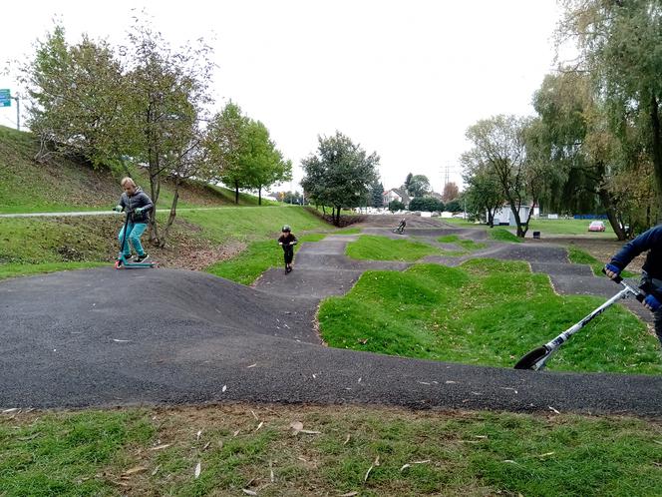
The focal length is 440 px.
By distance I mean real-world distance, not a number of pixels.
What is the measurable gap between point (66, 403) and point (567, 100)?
88.4 feet

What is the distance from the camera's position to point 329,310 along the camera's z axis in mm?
10664

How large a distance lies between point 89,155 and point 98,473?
2036 cm

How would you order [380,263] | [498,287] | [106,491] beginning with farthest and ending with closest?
[380,263] → [498,287] → [106,491]

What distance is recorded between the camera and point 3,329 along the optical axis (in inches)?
223

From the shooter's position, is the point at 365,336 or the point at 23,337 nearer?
the point at 23,337

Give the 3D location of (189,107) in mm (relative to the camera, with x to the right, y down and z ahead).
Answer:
(-5350, -5350, 16828)

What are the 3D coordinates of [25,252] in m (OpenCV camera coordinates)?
(-8.18, 0.12, 11.88)

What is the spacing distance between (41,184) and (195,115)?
576 inches

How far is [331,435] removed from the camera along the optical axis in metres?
3.27

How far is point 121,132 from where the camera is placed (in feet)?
50.8

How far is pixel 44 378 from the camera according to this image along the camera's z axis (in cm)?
423

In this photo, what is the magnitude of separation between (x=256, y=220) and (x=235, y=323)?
87.9 feet

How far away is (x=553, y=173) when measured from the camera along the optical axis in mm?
32750

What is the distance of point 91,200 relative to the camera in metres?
27.8

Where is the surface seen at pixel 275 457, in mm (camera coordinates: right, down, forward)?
(-372, 1403, 2980)

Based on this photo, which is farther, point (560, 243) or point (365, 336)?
point (560, 243)

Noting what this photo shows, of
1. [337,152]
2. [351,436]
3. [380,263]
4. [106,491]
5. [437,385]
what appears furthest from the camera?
[337,152]

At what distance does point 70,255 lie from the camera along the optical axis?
13.3 metres

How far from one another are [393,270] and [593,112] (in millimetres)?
12802

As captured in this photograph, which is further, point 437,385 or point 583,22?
point 583,22

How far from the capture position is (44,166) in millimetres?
28859

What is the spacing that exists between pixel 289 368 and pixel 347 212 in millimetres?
61128
